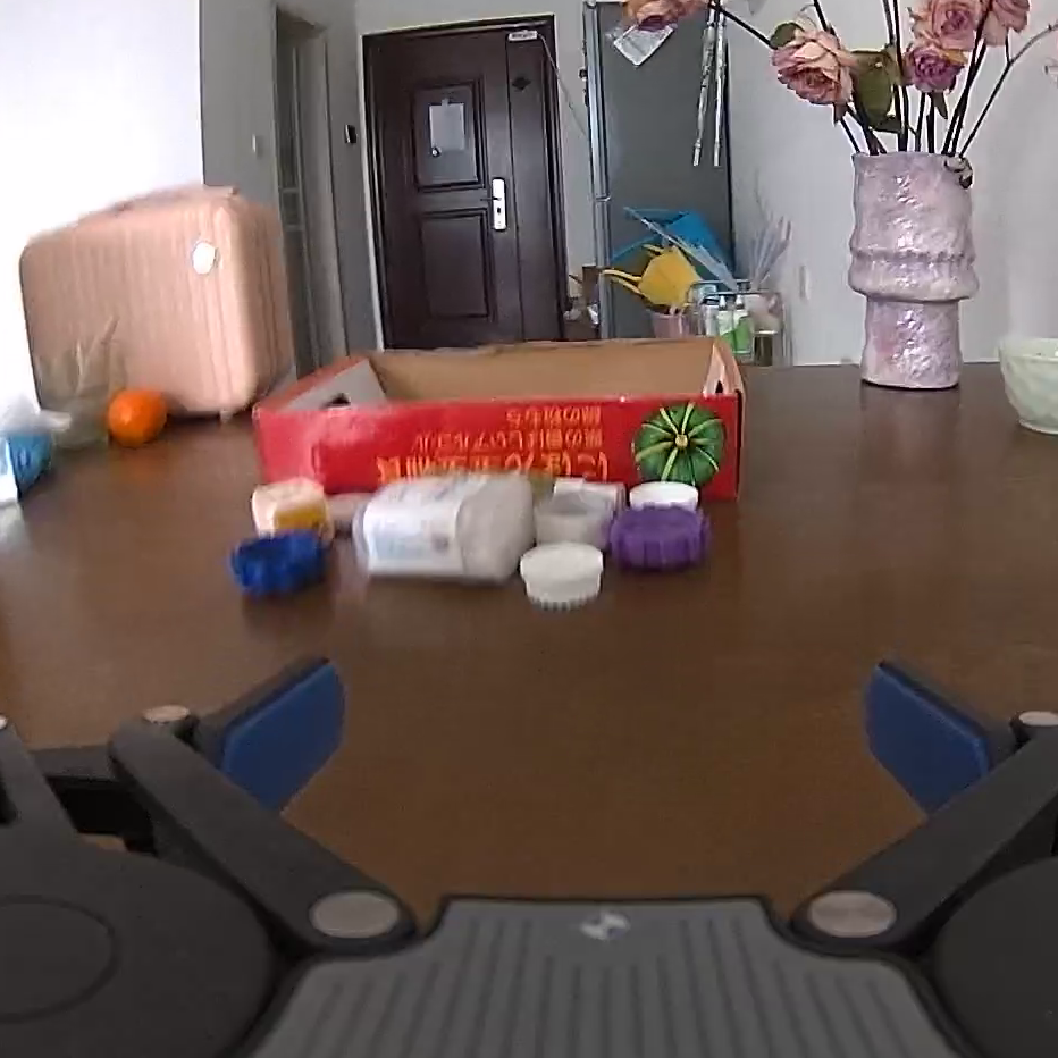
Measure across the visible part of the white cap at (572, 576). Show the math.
Physical size ~ 3.9 cm
Edges: (520, 576), (602, 576)
Apparent size = 602 - 520 = 82 px
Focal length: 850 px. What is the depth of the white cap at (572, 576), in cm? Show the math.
Distance = focal length * physical size / apparent size = 850 * 3.9 / 82 = 40.4 cm
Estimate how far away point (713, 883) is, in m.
0.221
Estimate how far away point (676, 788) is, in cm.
26.5
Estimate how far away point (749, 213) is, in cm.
279.6
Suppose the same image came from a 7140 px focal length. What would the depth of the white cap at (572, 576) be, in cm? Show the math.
Distance = focal length * physical size / apparent size = 7140 * 3.9 / 82 = 339.6 cm
